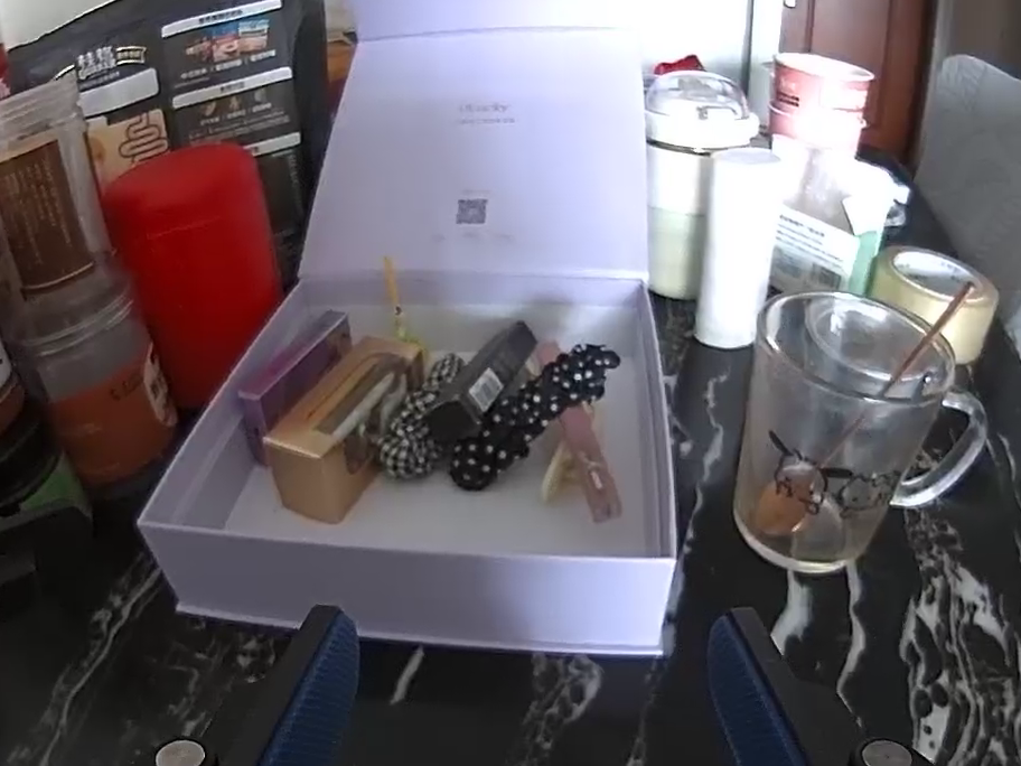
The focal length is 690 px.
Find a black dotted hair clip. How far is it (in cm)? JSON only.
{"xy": [570, 381], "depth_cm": 33.0}
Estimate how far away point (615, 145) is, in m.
0.427
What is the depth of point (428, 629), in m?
0.275
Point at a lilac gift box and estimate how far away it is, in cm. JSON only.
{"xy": [489, 153], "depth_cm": 43.1}
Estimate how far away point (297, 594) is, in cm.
26.9
